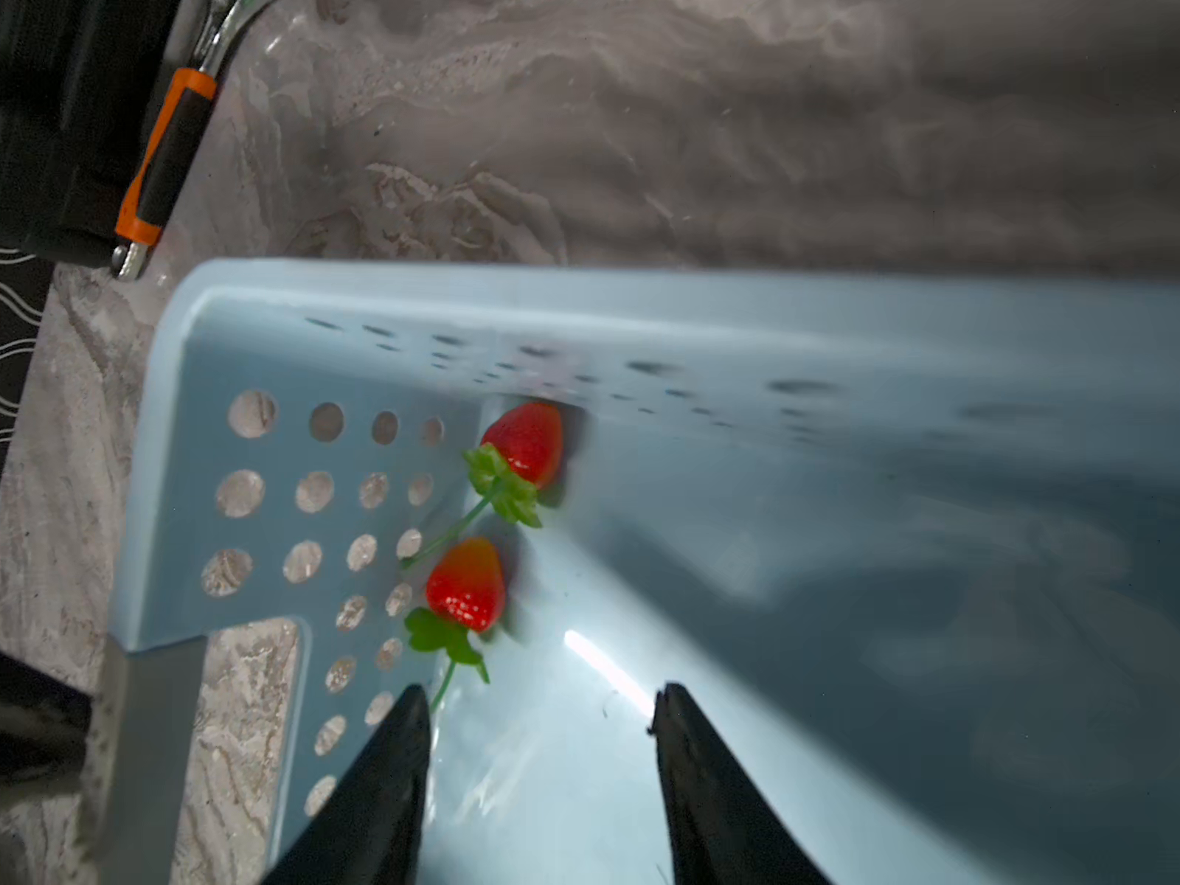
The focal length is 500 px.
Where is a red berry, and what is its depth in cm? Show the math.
Location: (466, 594)
Endpoints: (435, 566), (505, 596)
Size in the image = √((505 - 435)² + (596 - 566)²) = 76 px
Real size ≈ 2.1 cm
Depth = focal length · real size / size in the image = 500 · 2.1 / 76 = 13.8 cm
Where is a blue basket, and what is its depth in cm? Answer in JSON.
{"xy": [908, 518], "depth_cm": 9.9}
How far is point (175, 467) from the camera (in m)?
0.090
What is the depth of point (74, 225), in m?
0.267
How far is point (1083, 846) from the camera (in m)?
0.084
